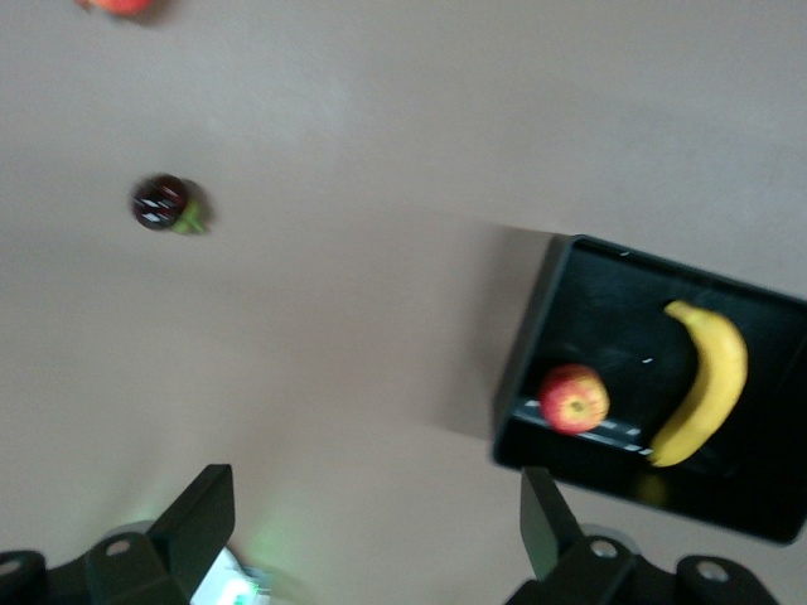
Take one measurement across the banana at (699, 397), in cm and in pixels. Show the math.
True span: about 15.4 cm
Endpoints: (693, 452), (709, 310)
Span in the image = sqrt((709 - 693)^2 + (452 - 310)^2) = 143 px
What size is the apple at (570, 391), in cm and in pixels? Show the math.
True span: about 7.1 cm
Endpoints: (562, 366), (584, 432)
Span in the image = sqrt((584 - 562)^2 + (432 - 366)^2) = 70 px
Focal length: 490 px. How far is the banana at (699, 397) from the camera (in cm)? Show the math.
Distance = focal length * true span / span in the image = 490 * 15.4 / 143 = 52.8 cm
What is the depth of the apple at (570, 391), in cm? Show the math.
Distance = focal length * true span / span in the image = 490 * 7.1 / 70 = 49.7 cm
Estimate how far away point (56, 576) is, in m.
0.102
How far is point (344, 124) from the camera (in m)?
0.511
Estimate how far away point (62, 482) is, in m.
0.655
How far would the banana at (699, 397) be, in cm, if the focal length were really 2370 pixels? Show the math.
Distance = focal length * true span / span in the image = 2370 * 15.4 / 143 = 255.2 cm
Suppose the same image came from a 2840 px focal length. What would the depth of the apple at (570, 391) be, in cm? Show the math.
Distance = focal length * true span / span in the image = 2840 * 7.1 / 70 = 288.1 cm
